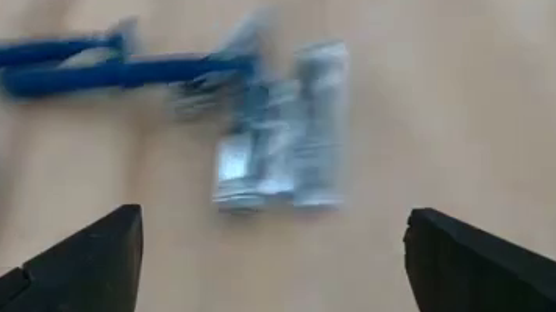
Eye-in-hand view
pixel (99, 281) range from camera: 3.0 inches
pixel (47, 272) z distance from camera: 2.8 inches
depth reading for pixel (280, 109): 8.6 inches
camera depth of pixel (135, 261): 3.8 inches
depth to pixel (146, 203): 7.3 inches
pixel (60, 222) depth (from camera): 6.9 inches
